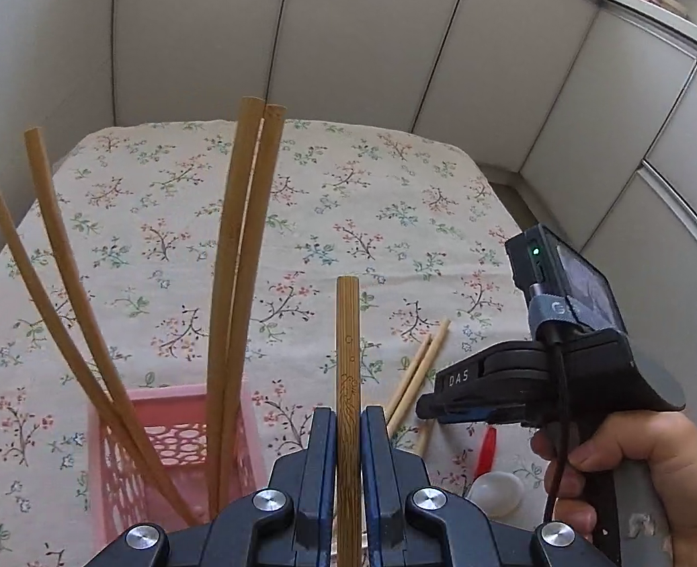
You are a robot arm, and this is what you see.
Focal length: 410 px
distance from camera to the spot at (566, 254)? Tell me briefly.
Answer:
21.0 centimeters.
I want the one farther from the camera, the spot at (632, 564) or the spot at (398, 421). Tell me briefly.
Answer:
That would be the spot at (398, 421).
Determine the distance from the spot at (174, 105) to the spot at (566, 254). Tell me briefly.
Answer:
Best guess: 99.5 centimeters.
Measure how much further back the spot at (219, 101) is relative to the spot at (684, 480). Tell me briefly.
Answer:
The gap is 81.2 centimeters.
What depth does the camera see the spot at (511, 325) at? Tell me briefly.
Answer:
Somewhere near 39.3 centimeters.
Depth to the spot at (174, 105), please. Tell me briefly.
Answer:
91.1 centimeters from the camera.
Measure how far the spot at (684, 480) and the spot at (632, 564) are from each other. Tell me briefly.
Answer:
Around 4.2 centimeters.
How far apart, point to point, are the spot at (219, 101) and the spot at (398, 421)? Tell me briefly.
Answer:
Roughly 91.7 centimeters in a straight line.
